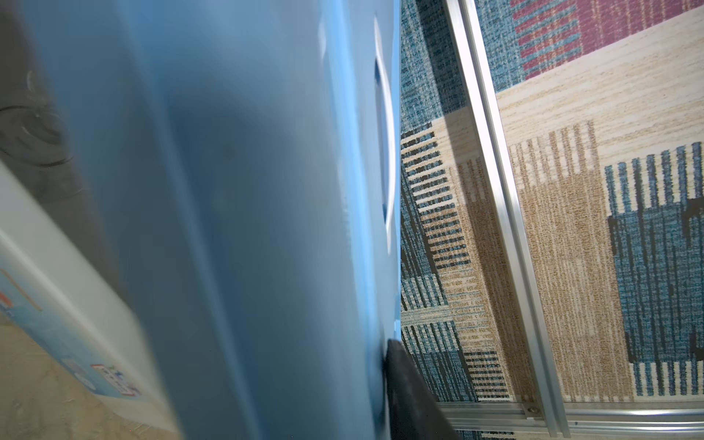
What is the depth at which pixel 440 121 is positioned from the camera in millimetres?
393

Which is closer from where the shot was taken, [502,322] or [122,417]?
[122,417]

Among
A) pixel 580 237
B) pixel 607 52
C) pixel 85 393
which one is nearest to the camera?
pixel 85 393

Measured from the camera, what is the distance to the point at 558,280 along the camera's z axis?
0.411m

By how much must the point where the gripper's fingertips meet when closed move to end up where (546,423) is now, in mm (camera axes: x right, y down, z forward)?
(373, 313, 370)

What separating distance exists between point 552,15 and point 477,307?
43.0 centimetres

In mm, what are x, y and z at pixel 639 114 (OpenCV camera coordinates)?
(369, -121, 314)

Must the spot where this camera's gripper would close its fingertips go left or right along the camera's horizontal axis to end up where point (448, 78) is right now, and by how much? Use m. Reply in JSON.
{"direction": "right", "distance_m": 0.151}

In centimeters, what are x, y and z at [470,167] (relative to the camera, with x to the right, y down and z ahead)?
(19.8, -7.4, 40.0)

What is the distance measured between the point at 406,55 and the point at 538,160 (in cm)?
24.5

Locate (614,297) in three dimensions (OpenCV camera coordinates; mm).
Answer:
(421, 120, 391)

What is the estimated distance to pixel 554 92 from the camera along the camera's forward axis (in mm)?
334

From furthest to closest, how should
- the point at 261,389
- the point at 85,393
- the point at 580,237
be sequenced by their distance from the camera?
the point at 580,237, the point at 85,393, the point at 261,389

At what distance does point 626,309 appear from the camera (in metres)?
0.391

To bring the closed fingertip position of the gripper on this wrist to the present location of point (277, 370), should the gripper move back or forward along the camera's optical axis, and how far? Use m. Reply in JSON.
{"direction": "back", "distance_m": 0.039}

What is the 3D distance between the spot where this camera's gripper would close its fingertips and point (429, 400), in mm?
36

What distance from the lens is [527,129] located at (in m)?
0.359

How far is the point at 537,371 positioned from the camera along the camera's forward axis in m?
0.408

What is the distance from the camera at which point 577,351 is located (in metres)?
0.436

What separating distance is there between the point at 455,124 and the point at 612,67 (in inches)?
7.25

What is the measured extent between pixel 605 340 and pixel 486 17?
516mm

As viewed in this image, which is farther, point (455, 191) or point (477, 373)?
point (477, 373)

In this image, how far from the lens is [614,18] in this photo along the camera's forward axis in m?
0.294

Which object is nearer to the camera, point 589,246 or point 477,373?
point 589,246

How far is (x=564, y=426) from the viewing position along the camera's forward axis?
42.2cm

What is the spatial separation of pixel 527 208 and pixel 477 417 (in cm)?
42.5

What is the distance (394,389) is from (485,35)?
0.424 meters
